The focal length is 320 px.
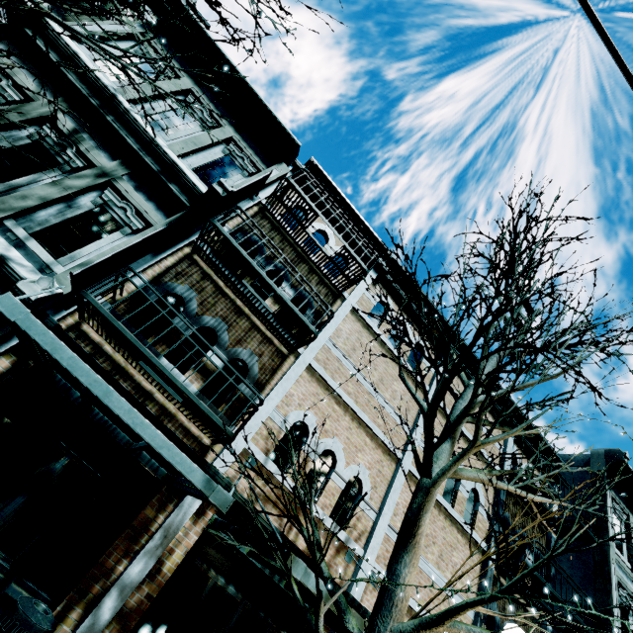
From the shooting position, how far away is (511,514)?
1043 cm

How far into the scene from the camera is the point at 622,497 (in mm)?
12992

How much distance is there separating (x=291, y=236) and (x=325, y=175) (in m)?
2.89

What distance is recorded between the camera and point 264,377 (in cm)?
728

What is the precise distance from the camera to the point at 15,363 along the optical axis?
5.03m

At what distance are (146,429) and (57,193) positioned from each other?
5.41 m

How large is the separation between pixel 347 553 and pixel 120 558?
4.47m

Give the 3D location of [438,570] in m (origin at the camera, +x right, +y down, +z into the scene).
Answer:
(3.13, 6.50, 8.11)

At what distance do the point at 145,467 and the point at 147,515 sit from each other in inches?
29.7

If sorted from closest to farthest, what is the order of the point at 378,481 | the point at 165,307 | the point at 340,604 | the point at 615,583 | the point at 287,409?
the point at 340,604, the point at 165,307, the point at 287,409, the point at 378,481, the point at 615,583

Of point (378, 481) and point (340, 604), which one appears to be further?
point (378, 481)

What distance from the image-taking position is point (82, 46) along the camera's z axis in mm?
7473

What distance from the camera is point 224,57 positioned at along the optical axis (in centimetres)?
898

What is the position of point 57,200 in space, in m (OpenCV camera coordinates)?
(-4.88, -2.19, 5.97)

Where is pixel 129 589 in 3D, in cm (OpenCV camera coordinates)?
(-282, 411, 475)

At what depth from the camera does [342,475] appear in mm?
7508

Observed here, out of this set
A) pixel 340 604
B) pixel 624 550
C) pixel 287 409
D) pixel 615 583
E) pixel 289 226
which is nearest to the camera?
pixel 340 604

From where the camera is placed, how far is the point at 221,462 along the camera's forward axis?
603cm

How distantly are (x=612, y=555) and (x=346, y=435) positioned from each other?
36.9 ft

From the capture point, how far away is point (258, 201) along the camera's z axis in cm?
878

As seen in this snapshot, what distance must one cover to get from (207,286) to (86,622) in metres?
5.76

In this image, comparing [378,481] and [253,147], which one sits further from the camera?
[253,147]

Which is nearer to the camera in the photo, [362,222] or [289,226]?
[289,226]
